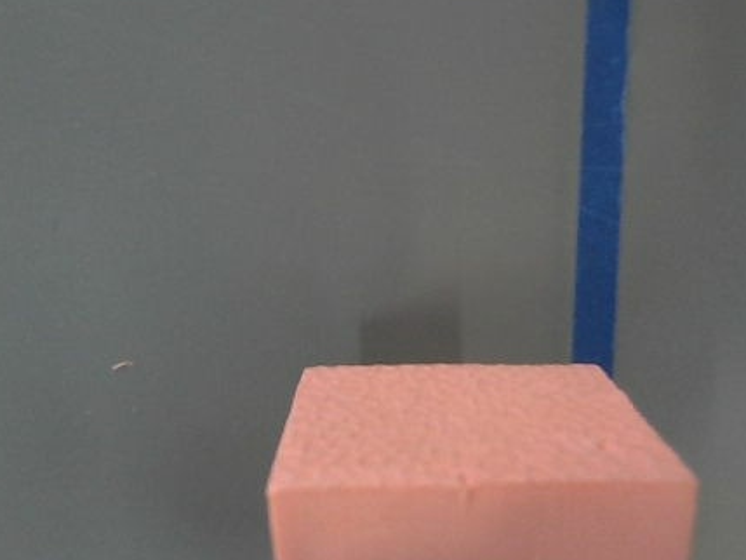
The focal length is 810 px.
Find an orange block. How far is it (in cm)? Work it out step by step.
Location: (484, 522)
Edge pixels: (272, 533), (691, 533)
Apparent size = 691 - 272 = 419 px
Actual size ≈ 5.8 cm
Depth = focal length · actual size / apparent size = 810 · 5.8 / 419 = 11.2 cm
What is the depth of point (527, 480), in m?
0.110
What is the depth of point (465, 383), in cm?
15.6
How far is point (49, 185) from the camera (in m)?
0.187
